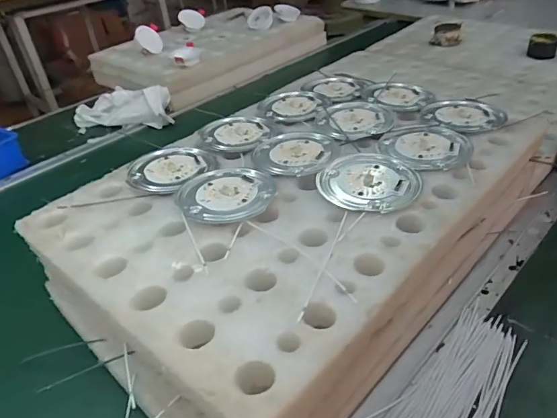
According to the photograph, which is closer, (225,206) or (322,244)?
(322,244)

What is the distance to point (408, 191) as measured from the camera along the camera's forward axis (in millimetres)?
437

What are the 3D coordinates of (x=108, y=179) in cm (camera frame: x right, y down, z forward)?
(-20.5, -3.6, 52.3)

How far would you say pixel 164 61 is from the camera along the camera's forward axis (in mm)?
1041

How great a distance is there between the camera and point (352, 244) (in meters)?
0.386

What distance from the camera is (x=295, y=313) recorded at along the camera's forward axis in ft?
1.075

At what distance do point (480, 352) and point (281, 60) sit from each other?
38.10 inches

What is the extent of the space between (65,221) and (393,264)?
1.102 feet

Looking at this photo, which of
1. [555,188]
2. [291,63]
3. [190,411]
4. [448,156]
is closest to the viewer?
[190,411]

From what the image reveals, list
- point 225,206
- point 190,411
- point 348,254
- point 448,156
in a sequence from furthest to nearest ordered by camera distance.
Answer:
point 448,156 → point 225,206 → point 348,254 → point 190,411

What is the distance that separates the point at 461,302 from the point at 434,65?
2.344 ft

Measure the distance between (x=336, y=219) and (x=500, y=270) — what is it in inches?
9.88

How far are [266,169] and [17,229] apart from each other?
271mm

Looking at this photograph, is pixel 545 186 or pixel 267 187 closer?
pixel 267 187

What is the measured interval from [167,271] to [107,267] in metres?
0.059

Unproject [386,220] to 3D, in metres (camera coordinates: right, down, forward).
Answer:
(0.102, 0.010, 0.411)

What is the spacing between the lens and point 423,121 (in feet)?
1.856

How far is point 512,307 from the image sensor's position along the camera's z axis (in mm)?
483

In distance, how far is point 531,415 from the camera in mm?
384

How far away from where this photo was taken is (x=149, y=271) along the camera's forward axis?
384 millimetres

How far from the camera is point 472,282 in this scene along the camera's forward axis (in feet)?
1.680

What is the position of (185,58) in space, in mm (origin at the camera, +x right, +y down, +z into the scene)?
(-214, -346, 1002)

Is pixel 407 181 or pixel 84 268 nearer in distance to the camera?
pixel 84 268
